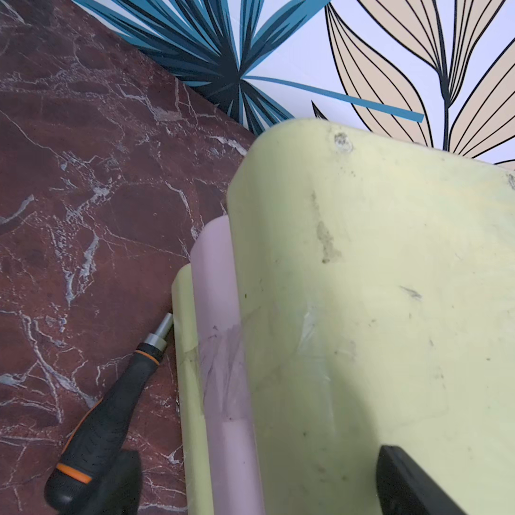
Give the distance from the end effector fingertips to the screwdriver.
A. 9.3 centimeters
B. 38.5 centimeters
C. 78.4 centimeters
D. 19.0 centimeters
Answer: D
